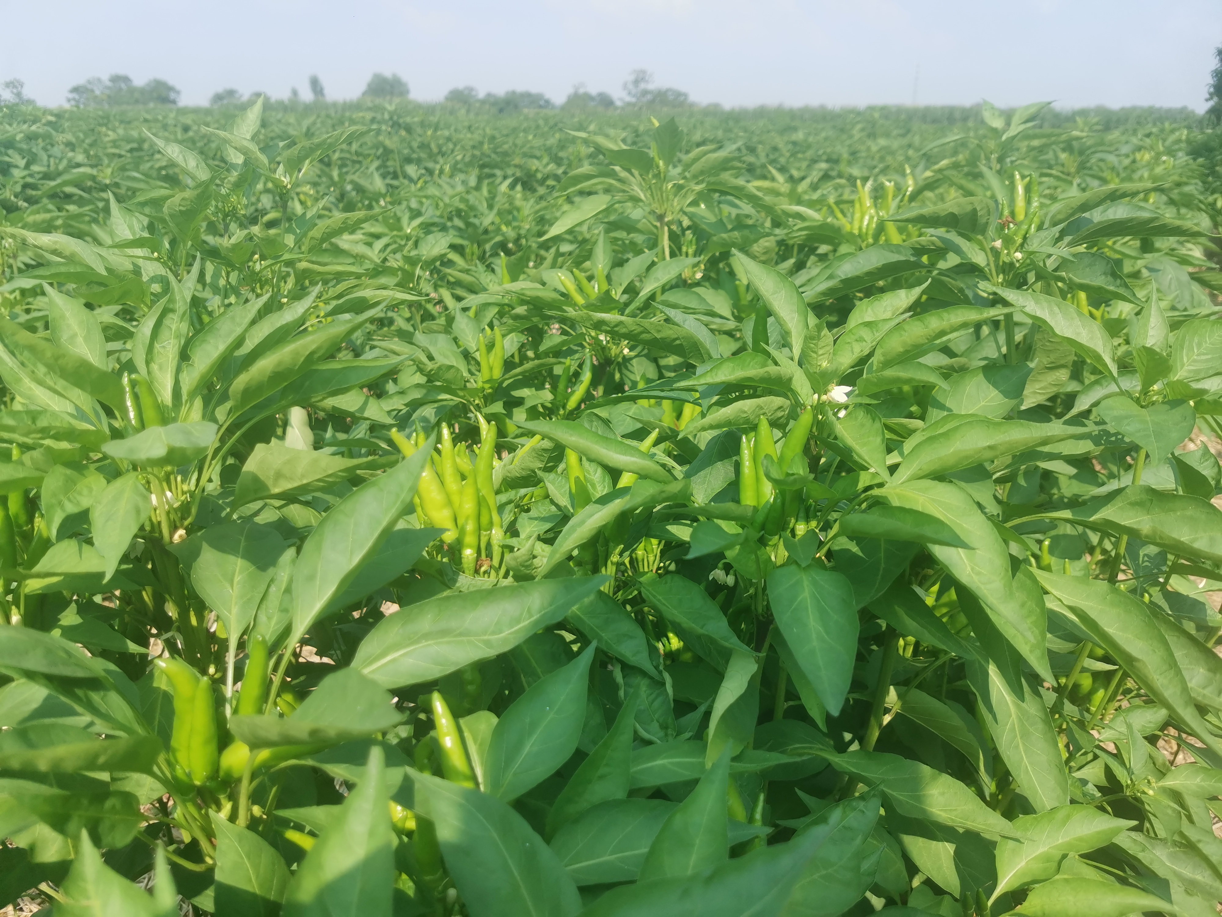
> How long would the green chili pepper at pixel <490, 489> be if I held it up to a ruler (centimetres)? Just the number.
8.2
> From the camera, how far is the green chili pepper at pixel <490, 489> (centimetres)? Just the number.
64.2
